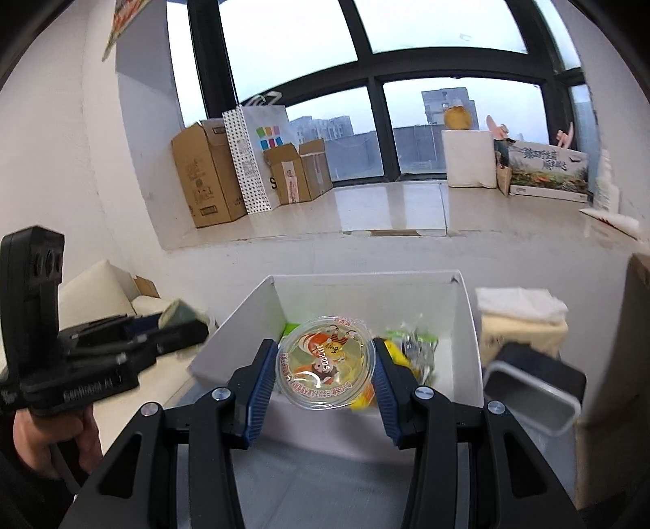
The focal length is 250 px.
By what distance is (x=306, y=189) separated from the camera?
794mm

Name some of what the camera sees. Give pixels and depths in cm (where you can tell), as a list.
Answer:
- tissue pack (520,322): 22.4 cm
- grey container (532,391)
- cartoon lid (325,362): 10.5 cm

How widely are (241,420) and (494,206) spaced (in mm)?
615

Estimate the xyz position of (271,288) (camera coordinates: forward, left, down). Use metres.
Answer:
(0.396, 0.079, 0.012)

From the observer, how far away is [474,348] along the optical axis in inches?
7.30

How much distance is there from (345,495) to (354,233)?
42.0 cm

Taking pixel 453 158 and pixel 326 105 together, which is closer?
pixel 453 158

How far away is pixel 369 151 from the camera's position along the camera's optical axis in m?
0.881

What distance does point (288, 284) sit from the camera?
1.273 feet

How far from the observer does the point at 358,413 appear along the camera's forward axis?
0.159 meters

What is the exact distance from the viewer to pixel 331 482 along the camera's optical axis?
20.3 centimetres

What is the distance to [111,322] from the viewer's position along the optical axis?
0.505 ft

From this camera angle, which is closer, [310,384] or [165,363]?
[310,384]

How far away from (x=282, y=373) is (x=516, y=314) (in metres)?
0.272

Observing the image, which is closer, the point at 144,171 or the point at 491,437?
the point at 491,437

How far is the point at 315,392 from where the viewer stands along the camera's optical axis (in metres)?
0.099

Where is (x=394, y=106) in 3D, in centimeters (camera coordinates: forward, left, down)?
(74.0, -27.8, -65.5)

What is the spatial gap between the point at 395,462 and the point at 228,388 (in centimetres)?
22.5
